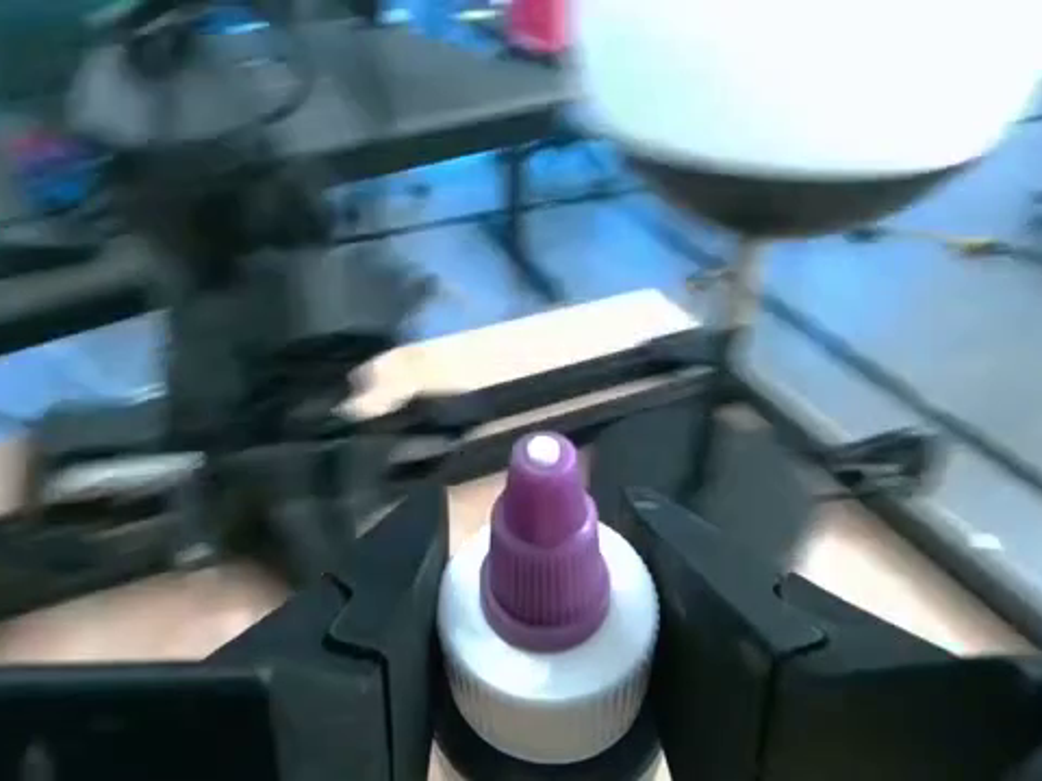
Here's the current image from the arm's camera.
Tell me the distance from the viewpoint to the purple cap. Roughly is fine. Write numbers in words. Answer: eight centimetres
